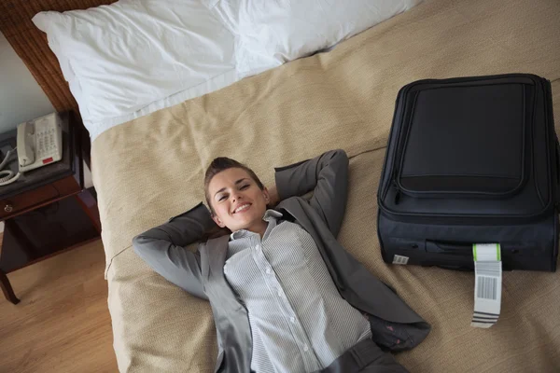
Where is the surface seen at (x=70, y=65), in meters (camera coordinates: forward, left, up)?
(2.07, 0.94, 0.54)

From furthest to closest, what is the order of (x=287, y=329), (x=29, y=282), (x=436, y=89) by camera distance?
1. (x=29, y=282)
2. (x=436, y=89)
3. (x=287, y=329)

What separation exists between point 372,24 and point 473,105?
91 centimetres

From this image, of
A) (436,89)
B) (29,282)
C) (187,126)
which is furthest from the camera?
(29,282)

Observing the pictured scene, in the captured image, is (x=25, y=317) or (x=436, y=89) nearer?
(x=436, y=89)

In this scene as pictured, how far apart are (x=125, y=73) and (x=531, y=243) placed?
167 cm

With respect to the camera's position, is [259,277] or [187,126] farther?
[187,126]

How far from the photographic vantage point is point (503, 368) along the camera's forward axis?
41.1 inches

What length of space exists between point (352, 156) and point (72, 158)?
4.09 feet

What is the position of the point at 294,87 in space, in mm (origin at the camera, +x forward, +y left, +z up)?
(1867, -59, 403)

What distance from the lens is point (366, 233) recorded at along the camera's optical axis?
1.36 m

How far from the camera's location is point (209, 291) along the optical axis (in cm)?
125

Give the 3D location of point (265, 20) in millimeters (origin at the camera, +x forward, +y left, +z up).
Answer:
(2039, 64, 738)

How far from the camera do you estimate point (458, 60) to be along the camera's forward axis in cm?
178

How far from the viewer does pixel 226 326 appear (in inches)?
47.8

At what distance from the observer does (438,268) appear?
4.09ft

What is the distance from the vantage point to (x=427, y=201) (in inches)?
45.4

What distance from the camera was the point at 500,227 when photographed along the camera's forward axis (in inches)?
42.8

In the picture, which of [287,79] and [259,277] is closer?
[259,277]

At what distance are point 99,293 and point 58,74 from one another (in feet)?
3.49

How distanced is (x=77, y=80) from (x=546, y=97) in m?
1.85

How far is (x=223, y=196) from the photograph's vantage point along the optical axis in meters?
1.37

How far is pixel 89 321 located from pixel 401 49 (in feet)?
5.85
